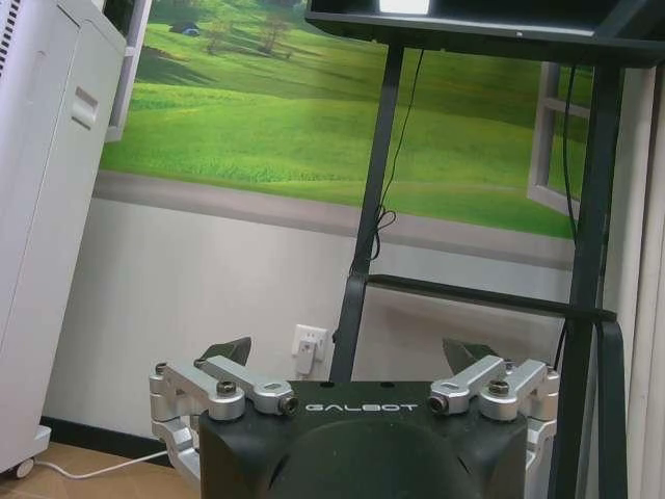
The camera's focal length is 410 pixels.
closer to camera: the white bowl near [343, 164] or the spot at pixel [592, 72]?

Not in this picture

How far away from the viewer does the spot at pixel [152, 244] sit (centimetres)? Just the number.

115

